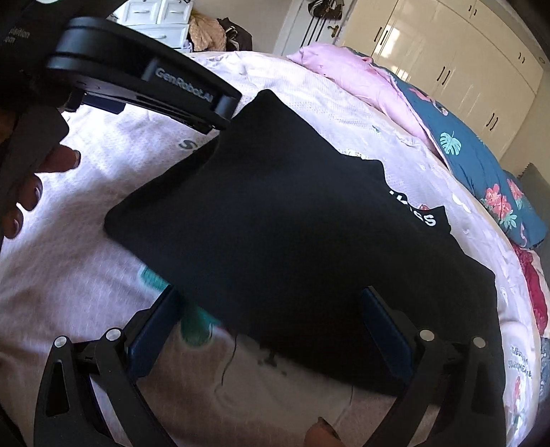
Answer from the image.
<question>By what amount is the spot at pixel (336, 175) deeper than the spot at pixel (332, 356)?
A) 0.089 meters
B) 0.194 meters</question>
<answer>A</answer>
<question>By what amount is the spot at pixel (335, 318) deeper than the spot at pixel (402, 321)?
A) 0.146 meters
B) 0.060 meters
C) 0.093 meters
D) 0.038 meters</question>
<answer>D</answer>
<question>By what amount is the spot at pixel (203, 147) deeper than the spot at pixel (166, 349)?
A) 0.247 meters
B) 0.084 meters
C) 0.144 meters</question>
<answer>B</answer>
<question>i need the depth for the spot at pixel (235, 231)
A) 0.243 meters
B) 0.123 meters
C) 0.480 meters</question>
<answer>B</answer>
<question>Kindly provide the distance between the spot at pixel (335, 318) and the spot at pixel (402, 321).
A) 0.015 meters
B) 0.026 meters
C) 0.045 meters
D) 0.076 meters</question>
<answer>C</answer>
<question>Quick check: how far is the spot at pixel (332, 356) from the spot at pixel (336, 175)?
A) 0.149 meters
B) 0.086 meters</question>
<answer>A</answer>
